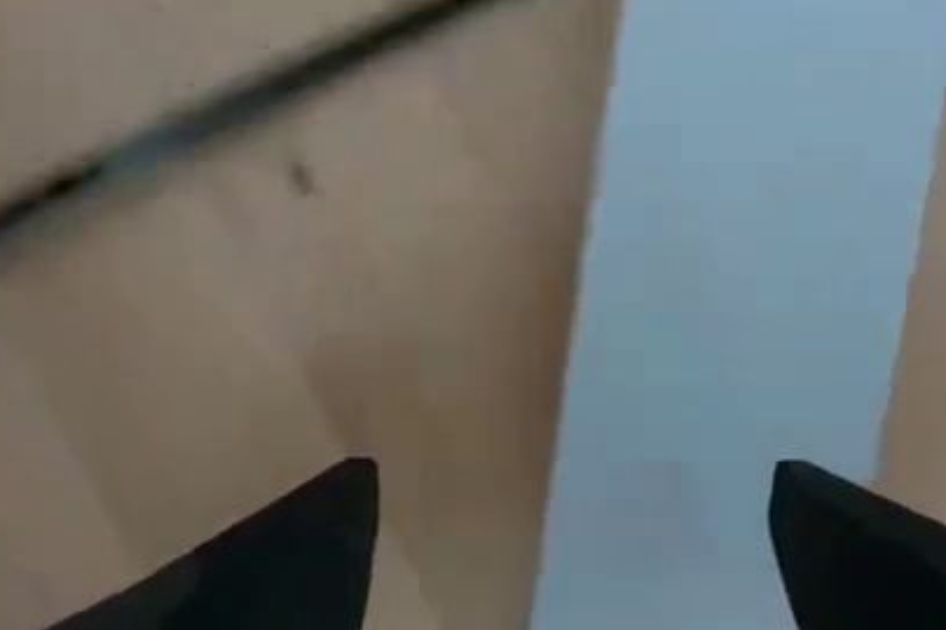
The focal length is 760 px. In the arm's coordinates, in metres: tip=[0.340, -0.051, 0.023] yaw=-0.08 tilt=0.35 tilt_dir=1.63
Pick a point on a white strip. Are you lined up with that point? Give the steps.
White strip: pixel (787, 29)
Spot straight below the gripper: (575, 467)
Error right in the image ≈ 0.033 m
Error up in the image ≈ 0.072 m
Image right, in the arm's axes = (cos(yaw), sin(yaw)) = (cos(-0.08), sin(-0.08)) = (0.997, -0.080)
Image up, in the arm's axes = (-sin(yaw), cos(yaw)) = (0.080, 0.997)
Move = error right * image right + error up * image up = 0.033 * (0.997, -0.080) + 0.072 * (0.080, 0.997) = (0.039, 0.069) m
Goal = tip + move = (0.340, -0.051) + (0.039, 0.069) = (0.379, 0.018) m
Length of the move = sqrt(0.039^2 + 0.069^2) = 0.079 m
Lined up (within 0.02 m)? 0.079 >= 0.02, so no
